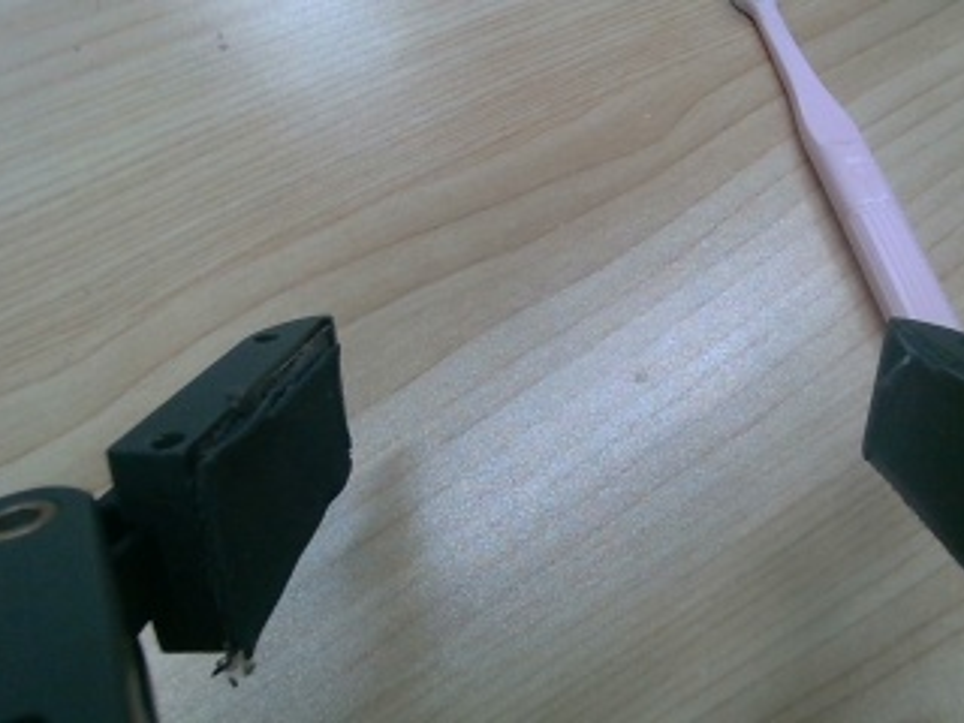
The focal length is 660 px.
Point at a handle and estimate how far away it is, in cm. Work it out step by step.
Location: (860, 227)
Endpoints: (821, 177), (869, 153)
Apparent size = sqrt((869 - 821)**2 + (177 - 153)**2) = 54 px
Real size ~ 1.2 cm
Distance = focal length * real size / apparent size = 660 * 1.2 / 54 = 14.7 cm
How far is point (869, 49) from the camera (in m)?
0.172
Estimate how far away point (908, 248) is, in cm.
14.2
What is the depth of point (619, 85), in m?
0.164
